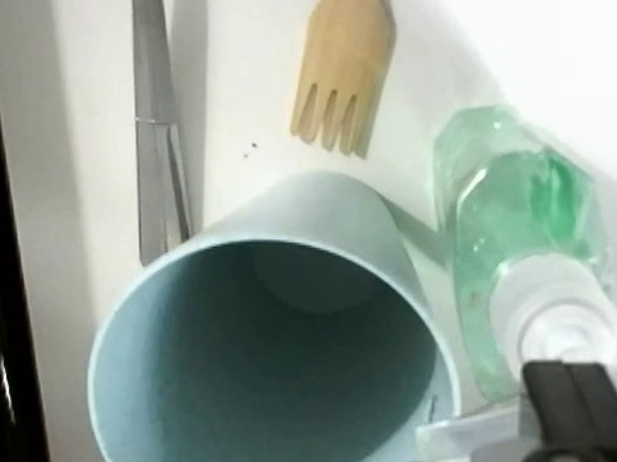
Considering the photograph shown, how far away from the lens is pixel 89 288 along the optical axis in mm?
363

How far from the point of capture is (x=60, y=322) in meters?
0.369

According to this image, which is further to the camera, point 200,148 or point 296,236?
point 200,148

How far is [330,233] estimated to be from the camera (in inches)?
8.86

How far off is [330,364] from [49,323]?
118 millimetres

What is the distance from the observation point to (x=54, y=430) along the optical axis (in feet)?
1.258

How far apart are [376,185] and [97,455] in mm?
162

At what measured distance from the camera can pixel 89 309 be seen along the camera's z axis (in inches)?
14.40

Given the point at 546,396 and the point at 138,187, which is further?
the point at 138,187

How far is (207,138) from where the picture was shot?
1.116 ft

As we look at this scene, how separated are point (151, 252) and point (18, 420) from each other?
93 mm

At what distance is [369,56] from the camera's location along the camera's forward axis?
1.060 ft

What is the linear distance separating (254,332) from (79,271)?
0.080 metres

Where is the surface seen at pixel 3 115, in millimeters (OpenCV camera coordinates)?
(-106, -40, 346)

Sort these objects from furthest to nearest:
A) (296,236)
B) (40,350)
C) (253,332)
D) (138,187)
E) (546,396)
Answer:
(40,350)
(138,187)
(253,332)
(296,236)
(546,396)

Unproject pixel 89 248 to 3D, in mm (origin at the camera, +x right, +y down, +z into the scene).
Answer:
(-80, 7, 358)

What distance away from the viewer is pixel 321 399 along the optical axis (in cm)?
30.0

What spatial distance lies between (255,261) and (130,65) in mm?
81

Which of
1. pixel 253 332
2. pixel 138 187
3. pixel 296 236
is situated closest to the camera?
pixel 296 236

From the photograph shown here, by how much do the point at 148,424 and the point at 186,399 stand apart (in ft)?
0.071

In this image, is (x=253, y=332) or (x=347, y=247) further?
(x=253, y=332)

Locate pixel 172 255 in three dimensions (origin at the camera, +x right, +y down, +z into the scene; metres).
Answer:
(-0.030, 0.006, 0.215)

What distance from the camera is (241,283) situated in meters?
0.333
